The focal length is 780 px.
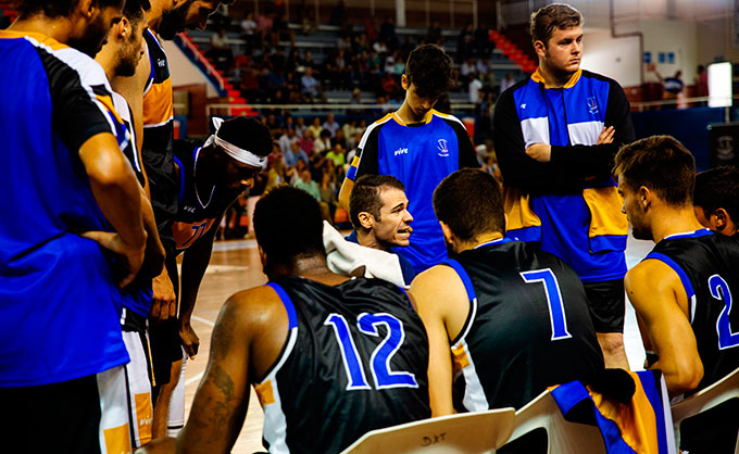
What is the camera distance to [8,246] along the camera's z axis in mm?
1892

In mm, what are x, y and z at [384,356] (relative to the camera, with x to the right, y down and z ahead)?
(38, 340, 2029)

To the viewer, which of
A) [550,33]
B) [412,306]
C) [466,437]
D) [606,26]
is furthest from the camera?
[606,26]

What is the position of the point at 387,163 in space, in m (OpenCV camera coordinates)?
(0.10, -0.36, 4.36)

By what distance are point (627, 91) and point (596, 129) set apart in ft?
80.8

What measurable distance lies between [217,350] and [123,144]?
1.92ft

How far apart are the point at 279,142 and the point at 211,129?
548 inches

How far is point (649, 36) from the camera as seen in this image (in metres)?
27.8

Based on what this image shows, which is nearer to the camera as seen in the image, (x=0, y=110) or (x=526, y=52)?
(x=0, y=110)

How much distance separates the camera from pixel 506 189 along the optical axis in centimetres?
399

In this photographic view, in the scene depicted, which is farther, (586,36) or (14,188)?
(586,36)

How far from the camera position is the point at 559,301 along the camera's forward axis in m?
2.36

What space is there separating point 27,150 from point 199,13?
1351mm

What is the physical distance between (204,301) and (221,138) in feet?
19.3

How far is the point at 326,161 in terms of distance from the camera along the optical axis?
16984 millimetres

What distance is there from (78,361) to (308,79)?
19557 mm

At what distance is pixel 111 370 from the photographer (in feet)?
6.55

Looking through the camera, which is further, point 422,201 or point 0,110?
point 422,201

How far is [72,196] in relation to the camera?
1943 millimetres

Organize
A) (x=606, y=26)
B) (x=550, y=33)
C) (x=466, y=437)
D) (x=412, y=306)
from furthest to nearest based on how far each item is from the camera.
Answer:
(x=606, y=26), (x=550, y=33), (x=412, y=306), (x=466, y=437)

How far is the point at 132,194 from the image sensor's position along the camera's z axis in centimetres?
190

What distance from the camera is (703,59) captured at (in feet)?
93.3

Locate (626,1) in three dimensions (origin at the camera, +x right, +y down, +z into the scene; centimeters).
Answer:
(918, -806, 2769)
